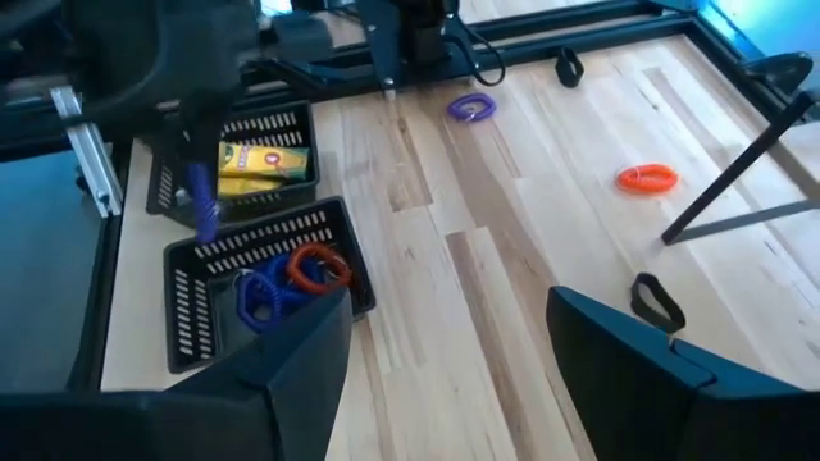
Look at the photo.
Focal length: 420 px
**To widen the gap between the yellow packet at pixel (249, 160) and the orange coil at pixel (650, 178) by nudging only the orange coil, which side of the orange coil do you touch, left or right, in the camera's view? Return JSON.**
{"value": "left"}

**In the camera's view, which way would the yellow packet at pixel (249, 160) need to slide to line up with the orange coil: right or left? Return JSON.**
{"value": "right"}

